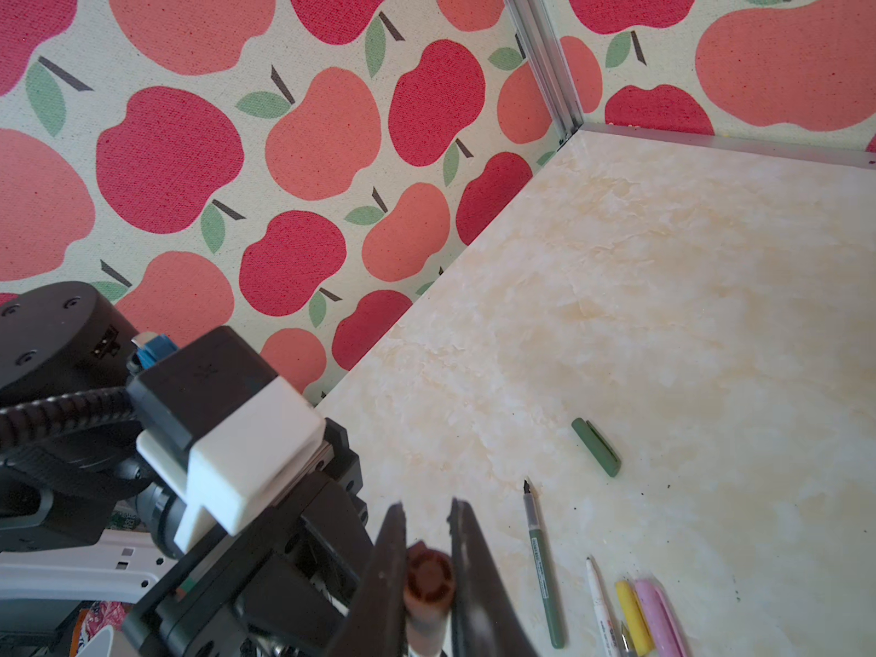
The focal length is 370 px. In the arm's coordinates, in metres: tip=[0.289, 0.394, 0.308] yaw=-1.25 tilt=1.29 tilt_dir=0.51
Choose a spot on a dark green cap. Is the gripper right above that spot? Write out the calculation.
Dark green cap: pixel (596, 447)
Going straight down, the gripper lands at: (646, 625)
Offset right in the picture ≈ 0.006 m (measured in the arm's xy plane; from this camera angle, the point appears left of the landing spot)
Offset up in the picture ≈ 0.125 m
Picture right, in the arm's axes = (cos(yaw), sin(yaw)) = (cos(-1.25), sin(-1.25)) = (0.315, -0.949)
Picture up, in the arm's axes = (-sin(yaw), cos(yaw)) = (0.949, 0.315)
Move = offset right × picture right + offset up × picture up = 0.006 × (0.315, -0.949) + 0.125 × (0.949, 0.315) = (0.121, 0.034) m
Goal = tip + move = (0.289, 0.394) + (0.121, 0.034) = (0.410, 0.428) m
Distance to move = √(0.121² + 0.034²) = 0.126 m
Lined up (within 0.02 m)? 0.126 ≥ 0.02, so no
